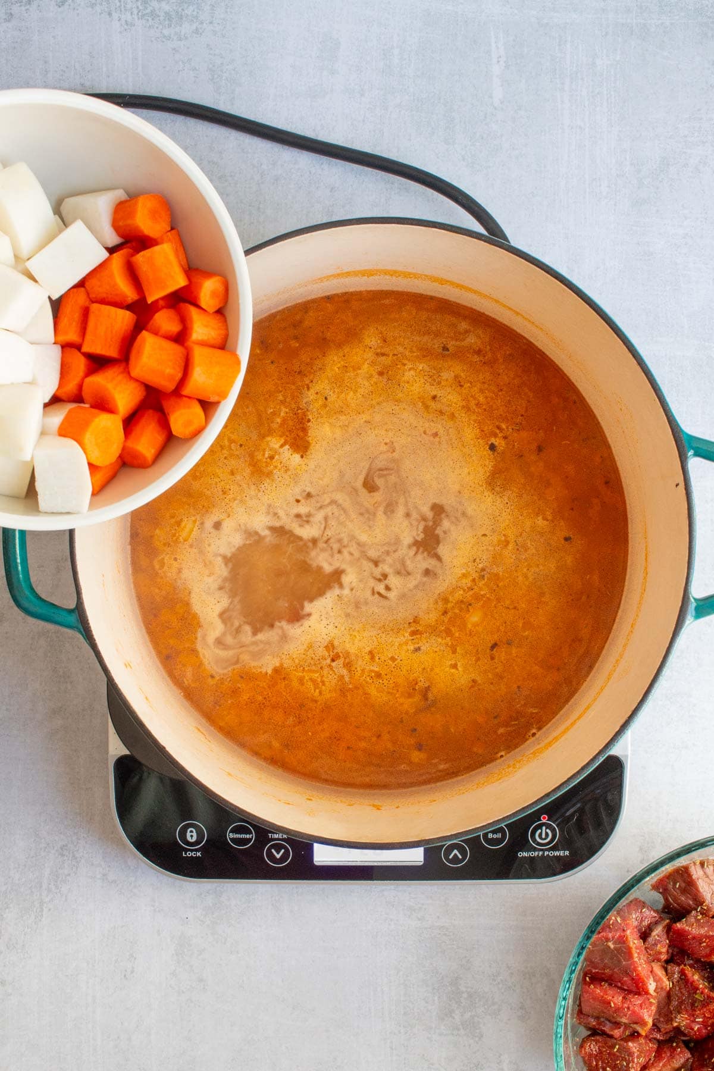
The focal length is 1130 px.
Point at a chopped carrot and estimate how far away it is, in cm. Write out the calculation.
Position in the image: (93, 433)
Opposite edges: (65, 412), (120, 452)
Span in pixels = √((120 - 65)² + (452 - 412)²) = 68 px
Real span ≈ 2.9 cm
Depth = focal length × real span / span in pixels = 1130 × 2.9 / 68 = 48.2 cm
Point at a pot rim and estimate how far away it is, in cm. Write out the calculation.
Position in the image: (678, 623)
Opposite edges: (309, 842), (566, 276)
Span in pixels = √((566 - 309)² + (842 - 276)²) = 622 px
Real span ≈ 29.6 cm
Depth = focal length × real span / span in pixels = 1130 × 29.6 / 622 = 53.8 cm
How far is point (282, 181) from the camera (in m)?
0.609
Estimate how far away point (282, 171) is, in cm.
60.9
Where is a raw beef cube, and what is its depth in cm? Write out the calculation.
Position in the image: (617, 1005)
Opposite edges: (581, 992), (653, 1017)
Span in pixels = √((653 - 581)² + (1017 - 992)²) = 76 px
Real span ≈ 3.9 cm
Depth = focal length × real span / span in pixels = 1130 × 3.9 / 76 = 58.0 cm
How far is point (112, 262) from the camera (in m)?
0.493
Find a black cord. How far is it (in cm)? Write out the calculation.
Position in the image: (314, 148)
Opposite edges: (92, 93), (506, 235)
Span in pixels = √((506 - 92)² + (235 - 93)²) = 438 px
Real span ≈ 23.1 cm
Depth = focal length × real span / span in pixels = 1130 × 23.1 / 438 = 59.6 cm
